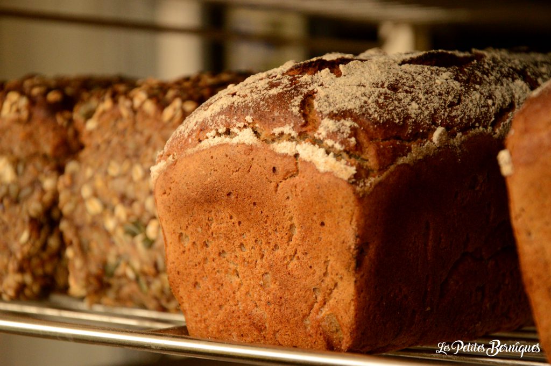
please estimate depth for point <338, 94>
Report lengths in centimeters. 38.5 centimeters
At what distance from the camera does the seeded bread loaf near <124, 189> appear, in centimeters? 48.0 centimeters
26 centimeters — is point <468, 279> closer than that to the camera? No
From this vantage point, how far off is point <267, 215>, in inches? 15.5 inches
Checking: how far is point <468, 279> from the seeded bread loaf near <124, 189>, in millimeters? 165 millimeters
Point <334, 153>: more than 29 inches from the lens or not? No
